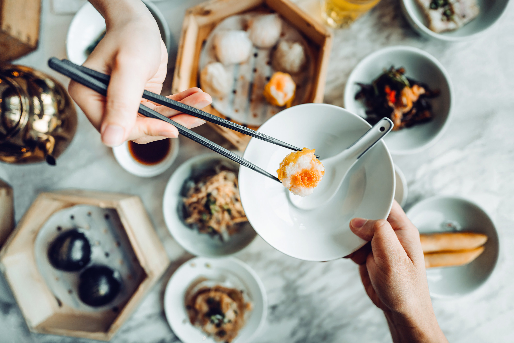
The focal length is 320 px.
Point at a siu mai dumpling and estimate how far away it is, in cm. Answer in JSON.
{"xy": [301, 172], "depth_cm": 25.2}
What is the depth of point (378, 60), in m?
0.405
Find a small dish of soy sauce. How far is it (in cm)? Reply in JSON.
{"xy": [147, 157], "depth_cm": 41.3}
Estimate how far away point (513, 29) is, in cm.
43.8
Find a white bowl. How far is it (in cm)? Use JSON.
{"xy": [345, 203], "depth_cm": 29.3}
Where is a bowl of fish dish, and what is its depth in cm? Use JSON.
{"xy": [402, 95], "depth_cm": 38.7}
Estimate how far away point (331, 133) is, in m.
0.288
